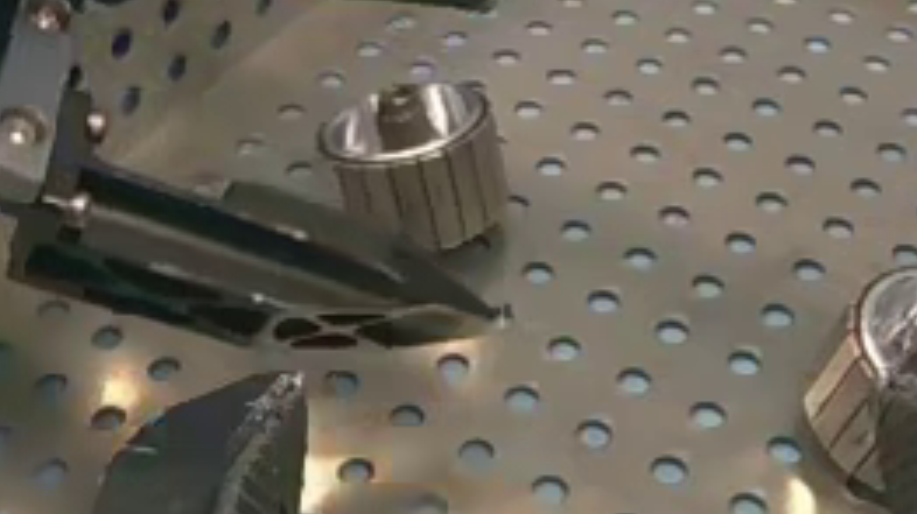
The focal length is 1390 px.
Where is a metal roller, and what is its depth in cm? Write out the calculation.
Location: (414, 152)
Endpoints: (387, 88), (461, 246)
Span in the image = sqrt((461 - 387)^2 + (246 - 88)^2) = 174 px
Actual span ≈ 3.7 cm
Depth = focal length * actual span / span in the image = 1390 * 3.7 / 174 = 29.6 cm
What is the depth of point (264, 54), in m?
0.352
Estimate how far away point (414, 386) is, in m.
0.272
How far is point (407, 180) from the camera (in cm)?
28.4
